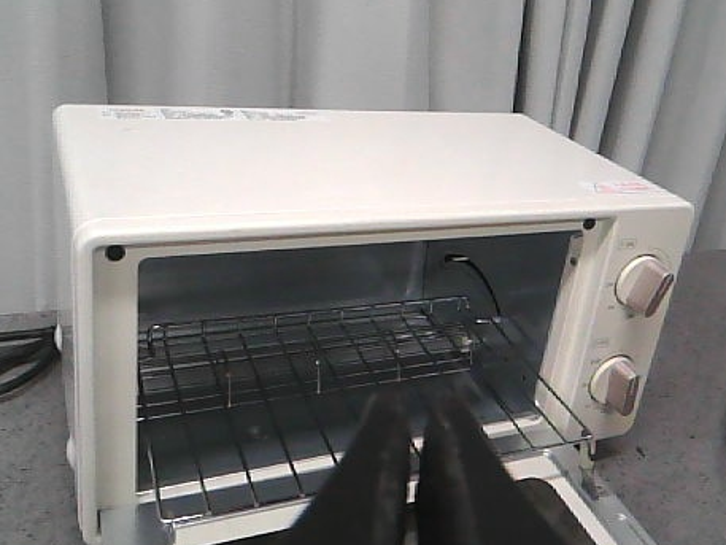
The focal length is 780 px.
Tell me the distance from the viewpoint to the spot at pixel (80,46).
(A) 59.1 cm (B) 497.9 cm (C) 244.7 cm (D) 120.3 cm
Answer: (A)
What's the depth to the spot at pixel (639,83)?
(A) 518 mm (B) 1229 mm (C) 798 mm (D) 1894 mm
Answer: (C)
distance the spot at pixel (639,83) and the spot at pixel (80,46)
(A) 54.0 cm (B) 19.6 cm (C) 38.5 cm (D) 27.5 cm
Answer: (A)
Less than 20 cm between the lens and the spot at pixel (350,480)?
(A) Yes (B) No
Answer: (A)
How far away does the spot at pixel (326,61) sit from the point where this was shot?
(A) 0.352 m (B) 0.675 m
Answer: (B)
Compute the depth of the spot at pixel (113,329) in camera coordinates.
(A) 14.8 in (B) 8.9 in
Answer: (A)
